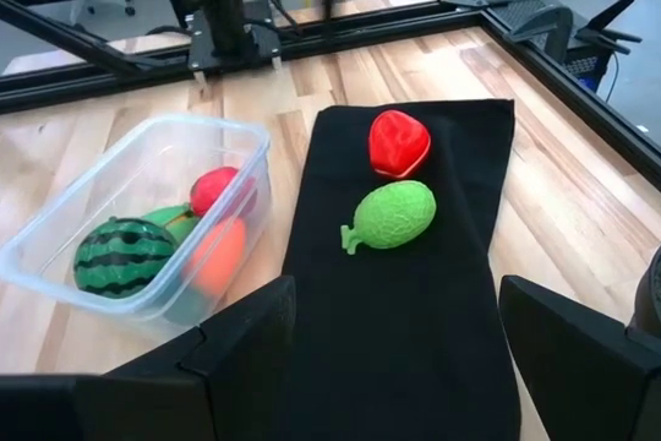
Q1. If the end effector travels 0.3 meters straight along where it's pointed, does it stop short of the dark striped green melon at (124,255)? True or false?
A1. false

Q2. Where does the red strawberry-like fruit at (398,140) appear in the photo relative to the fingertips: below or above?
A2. above

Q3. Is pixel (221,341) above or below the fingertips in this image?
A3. below

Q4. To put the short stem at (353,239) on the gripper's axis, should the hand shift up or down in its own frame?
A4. down

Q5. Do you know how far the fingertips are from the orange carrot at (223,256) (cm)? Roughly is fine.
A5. 21 centimeters

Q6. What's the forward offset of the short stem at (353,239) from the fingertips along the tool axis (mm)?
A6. 197 millimeters

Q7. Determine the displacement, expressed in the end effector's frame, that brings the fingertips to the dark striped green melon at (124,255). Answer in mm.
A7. left: 161 millimeters, then down: 48 millimeters, then forward: 126 millimeters

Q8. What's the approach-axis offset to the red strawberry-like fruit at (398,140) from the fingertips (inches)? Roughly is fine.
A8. 11 inches

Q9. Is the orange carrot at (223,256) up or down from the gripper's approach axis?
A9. down

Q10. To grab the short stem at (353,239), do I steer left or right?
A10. left

